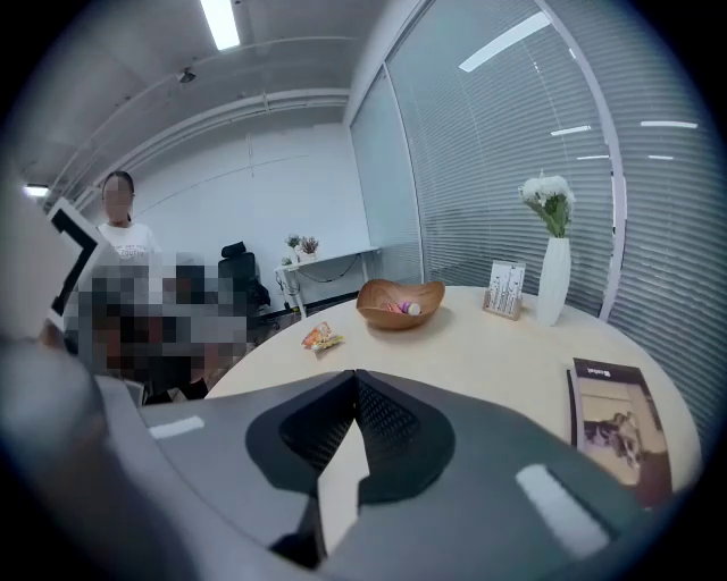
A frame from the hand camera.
depth at the bowl = 34.3 cm
